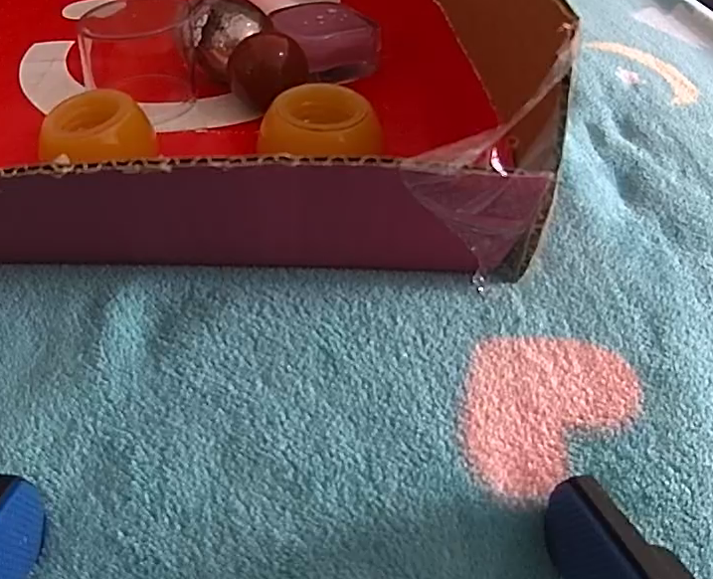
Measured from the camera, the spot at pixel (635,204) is 18.9 centimeters away.
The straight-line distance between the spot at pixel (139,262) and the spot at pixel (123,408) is 4.1 centimeters.
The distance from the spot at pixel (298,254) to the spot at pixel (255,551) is 7.1 centimeters.
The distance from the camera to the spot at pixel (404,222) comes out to 13.4 centimeters.
